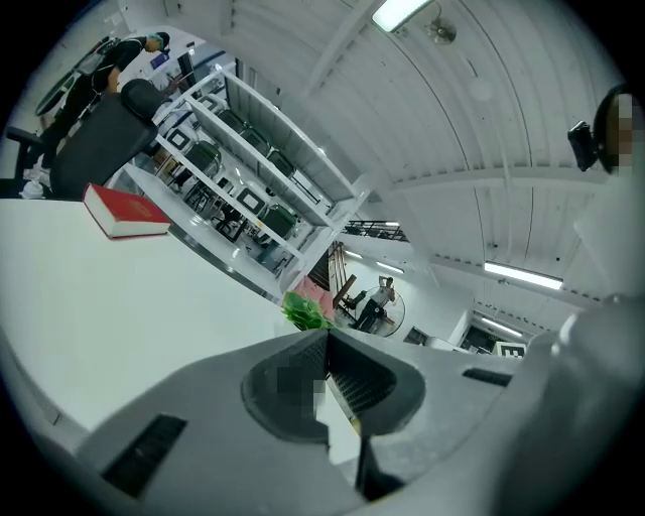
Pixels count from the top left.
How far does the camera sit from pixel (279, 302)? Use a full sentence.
Pixel (279, 302) sits 1.36 m from the camera.
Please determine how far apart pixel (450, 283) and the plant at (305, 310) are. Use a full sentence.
The distance of pixel (450, 283) from the plant at (305, 310) is about 4.55 m.
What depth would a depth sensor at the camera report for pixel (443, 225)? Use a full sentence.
The camera is separated from pixel (443, 225) by 2.21 m.
